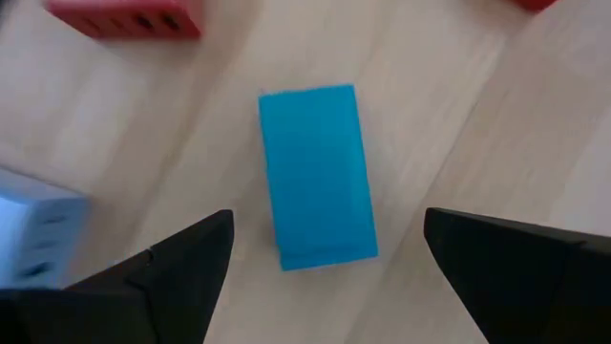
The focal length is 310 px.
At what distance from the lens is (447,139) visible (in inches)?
4.95

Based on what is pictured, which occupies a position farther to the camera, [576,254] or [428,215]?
[428,215]

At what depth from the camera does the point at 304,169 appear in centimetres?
10.9

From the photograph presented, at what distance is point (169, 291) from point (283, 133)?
6.2 cm

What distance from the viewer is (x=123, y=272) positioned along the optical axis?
6.3cm

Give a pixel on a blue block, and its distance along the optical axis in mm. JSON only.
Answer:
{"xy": [317, 178], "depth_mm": 109}

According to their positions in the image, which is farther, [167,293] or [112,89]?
[112,89]

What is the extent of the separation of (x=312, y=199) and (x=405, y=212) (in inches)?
1.65

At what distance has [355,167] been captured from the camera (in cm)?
10.9

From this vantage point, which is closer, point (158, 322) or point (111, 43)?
point (158, 322)

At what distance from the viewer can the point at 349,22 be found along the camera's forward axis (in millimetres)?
127

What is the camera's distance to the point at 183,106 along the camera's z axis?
0.126 m

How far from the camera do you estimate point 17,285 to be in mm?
104

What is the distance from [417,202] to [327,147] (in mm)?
46

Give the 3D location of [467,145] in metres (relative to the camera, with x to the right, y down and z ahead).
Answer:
(0.066, -0.010, 0.126)

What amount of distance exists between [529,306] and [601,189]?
0.319ft

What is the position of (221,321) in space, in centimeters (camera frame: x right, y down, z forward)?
(-3.3, 6.0, 12.4)

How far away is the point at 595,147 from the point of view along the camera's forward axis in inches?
4.94
